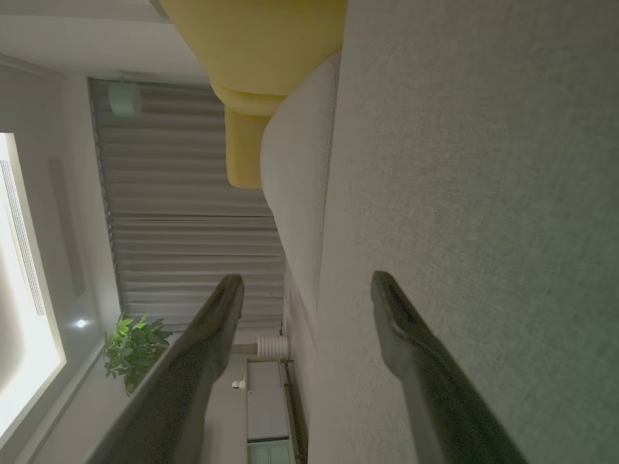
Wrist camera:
How far is the spot at (322, 366) from where the picture was taken? ~0.371 m.
What is the Euclidean distance between the spot at (322, 366) and the spot at (85, 47)? ~2.626 m.
How much distance separates the camera from the spot at (106, 367)? ~3.067 m.
Please report the distance between the lens and the spot at (333, 426). ~0.319 m.
does the camera sit more than 8 m from the spot at (171, 269) No.
Need depth of the spot at (336, 289) from the camera. ~0.323 m.
Report the point-to-point distance between the spot at (592, 133) and the spot at (336, 289). ~0.251 m.
